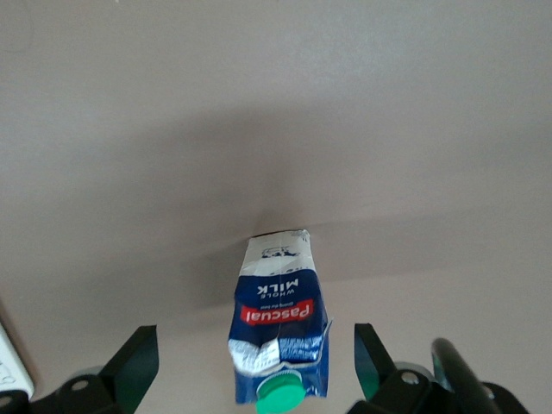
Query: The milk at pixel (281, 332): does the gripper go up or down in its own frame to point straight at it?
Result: down
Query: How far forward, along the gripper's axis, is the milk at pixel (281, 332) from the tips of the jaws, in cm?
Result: 6 centimetres
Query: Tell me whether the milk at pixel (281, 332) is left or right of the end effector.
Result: right
